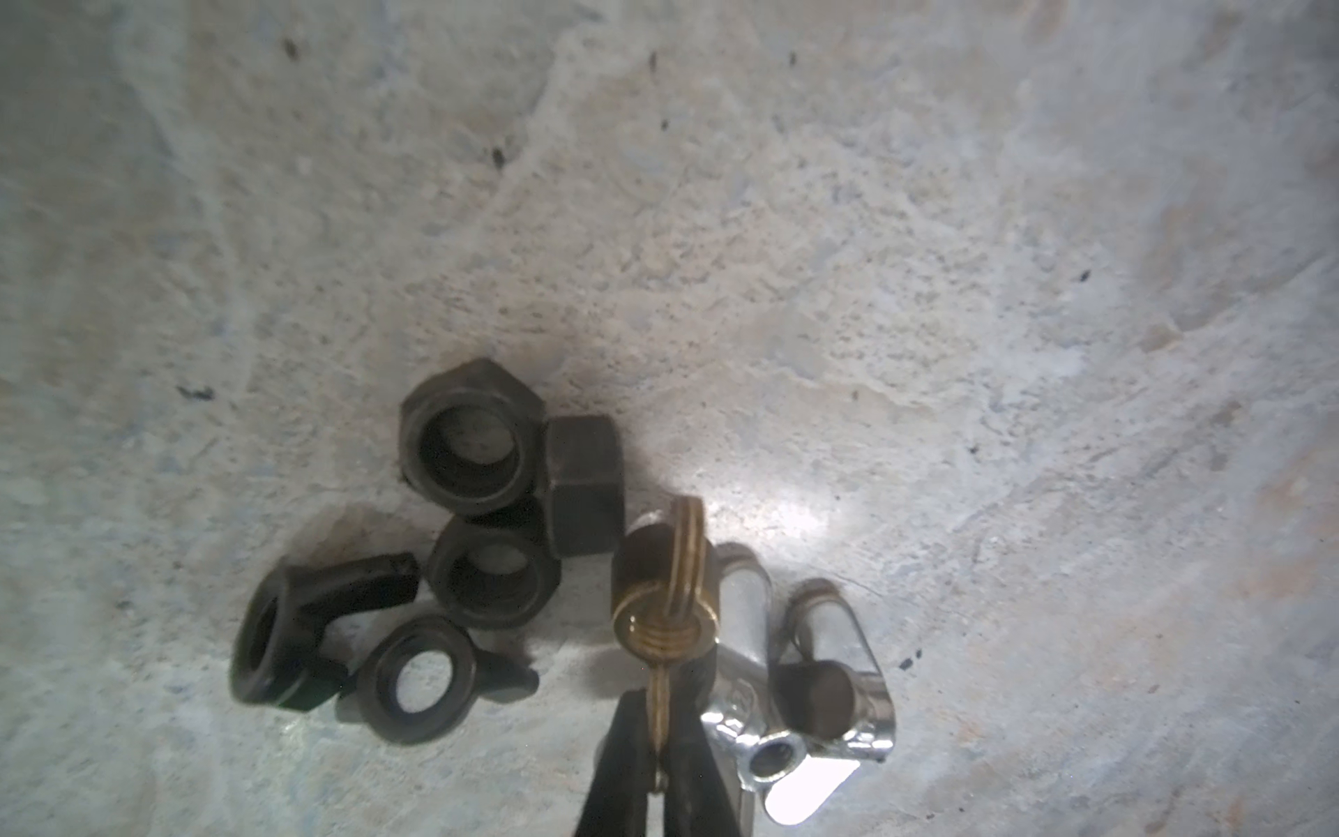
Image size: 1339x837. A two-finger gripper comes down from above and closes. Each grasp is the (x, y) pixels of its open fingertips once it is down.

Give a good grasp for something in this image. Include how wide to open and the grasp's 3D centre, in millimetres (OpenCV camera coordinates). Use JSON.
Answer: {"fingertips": [[358, 512], [676, 482]], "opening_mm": 55, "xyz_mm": [-22, 9, 84]}

